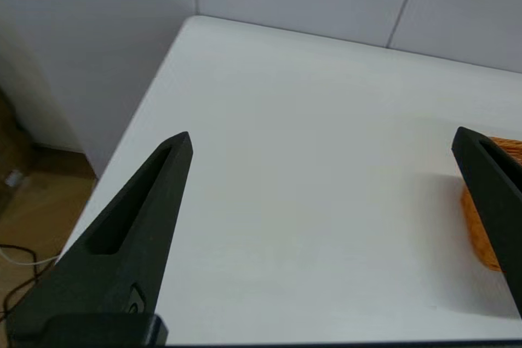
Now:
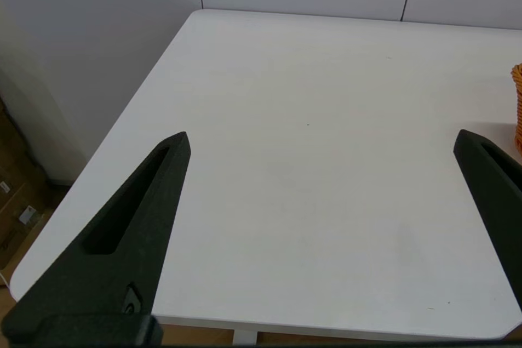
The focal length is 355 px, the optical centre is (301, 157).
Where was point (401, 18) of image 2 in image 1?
[387, 45]
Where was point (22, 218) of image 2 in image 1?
[9, 181]
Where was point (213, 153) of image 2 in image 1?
[201, 193]
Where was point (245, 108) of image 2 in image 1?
[231, 144]
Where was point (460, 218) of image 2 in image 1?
[401, 269]
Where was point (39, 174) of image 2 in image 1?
[25, 138]
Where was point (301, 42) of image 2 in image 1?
[289, 68]
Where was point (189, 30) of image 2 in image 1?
[184, 44]
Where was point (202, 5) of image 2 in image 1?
[197, 11]
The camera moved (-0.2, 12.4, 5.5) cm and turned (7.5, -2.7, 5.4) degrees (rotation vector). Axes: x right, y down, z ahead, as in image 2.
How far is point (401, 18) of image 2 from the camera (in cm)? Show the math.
In image 1: (387, 45)
Lens distortion: small
Corrected for the turn = (387, 45) rotated by (-7.5, 2.7, -5.4) degrees = (393, 85)
Parallax in y = 85 − 18 = 67 px
Pixels from centre = 85 − 157 = -72 px
Depth = (focal length × move down − pixels from centre × move ahead) / parallax = (355 × 12.4 − (-72) × 5.5) / 67 = (4402 − (-396)) / 67 = 4798 / 67 = 71.6 cm
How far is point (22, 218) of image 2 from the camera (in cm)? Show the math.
In image 1: (9, 181)
Lens distortion: small
Corrected for the turn = (9, 181) rotated by (-7.5, 2.7, -5.4) degrees = (36, 253)
Parallax in y = 253 − 218 = 35 px
Pixels from centre = 253 − 157 = 96 px
Depth = (focal length × move down − pixels from centre × move ahead) / parallax = (355 × 12.4 − 96 × 5.5) / 35 = (4402 − 528) / 35 = 3874 / 35 = 110.7 cm
